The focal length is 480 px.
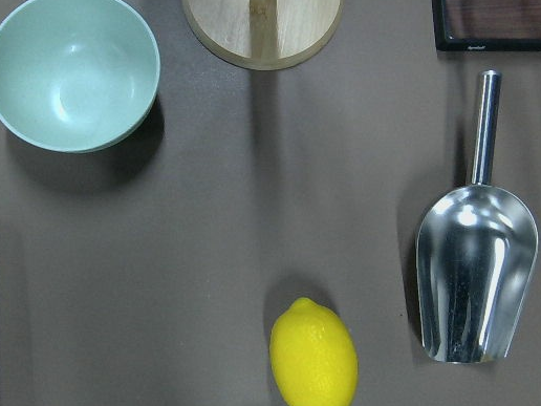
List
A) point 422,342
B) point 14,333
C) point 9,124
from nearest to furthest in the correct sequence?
1. point 9,124
2. point 14,333
3. point 422,342

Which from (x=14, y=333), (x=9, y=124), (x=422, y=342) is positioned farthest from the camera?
(x=422, y=342)

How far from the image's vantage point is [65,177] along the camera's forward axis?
1.338 feet

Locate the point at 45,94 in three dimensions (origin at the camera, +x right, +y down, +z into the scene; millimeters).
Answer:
(-192, -92, 403)

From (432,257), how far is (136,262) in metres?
0.24

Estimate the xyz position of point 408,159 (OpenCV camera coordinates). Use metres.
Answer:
(0.123, -0.039, 0.441)

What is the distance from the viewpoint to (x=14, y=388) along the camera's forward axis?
377 mm

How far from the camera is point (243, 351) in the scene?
0.40 meters

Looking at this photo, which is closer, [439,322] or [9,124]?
[9,124]

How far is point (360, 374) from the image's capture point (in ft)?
1.33

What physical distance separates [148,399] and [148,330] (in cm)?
5.3

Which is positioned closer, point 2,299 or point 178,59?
point 2,299

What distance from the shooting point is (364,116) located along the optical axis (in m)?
0.44

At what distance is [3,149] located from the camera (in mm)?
406

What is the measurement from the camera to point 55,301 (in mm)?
391

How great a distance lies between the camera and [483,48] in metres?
0.46

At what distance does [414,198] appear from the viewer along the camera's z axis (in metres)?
0.43

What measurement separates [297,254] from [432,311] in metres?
0.12

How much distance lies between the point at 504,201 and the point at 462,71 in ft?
0.45

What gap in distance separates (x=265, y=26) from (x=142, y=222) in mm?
208

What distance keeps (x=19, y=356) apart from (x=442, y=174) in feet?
1.28

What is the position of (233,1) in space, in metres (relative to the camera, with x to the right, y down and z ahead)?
(-0.034, -0.184, 0.439)

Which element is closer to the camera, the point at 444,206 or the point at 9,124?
the point at 9,124
